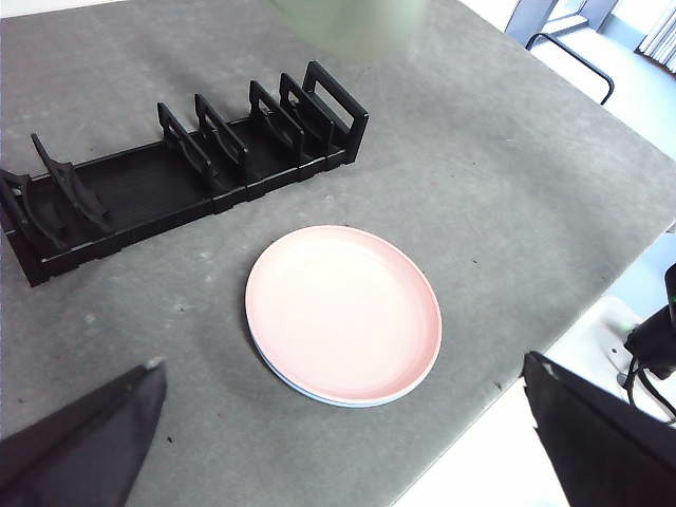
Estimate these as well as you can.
1. Between the pink plate at (x=343, y=311) and the spot at pixel (x=47, y=116), what's the distance in millimeters?
427
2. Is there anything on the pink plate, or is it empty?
The pink plate is empty.
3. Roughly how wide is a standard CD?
A standard CD is about 12 centimetres across.
4. The spot at pixel (x=45, y=101) or the spot at pixel (x=548, y=479): which one is nearer the camera?
spot at pixel (x=548, y=479)
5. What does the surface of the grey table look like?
It is a mottled grey with small dark specks and marks scattered over it.
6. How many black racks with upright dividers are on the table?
Just one.
7. Of the two, the spot at pixel (x=47, y=116) and the spot at pixel (x=68, y=305), which is closest to the camera?
spot at pixel (x=68, y=305)
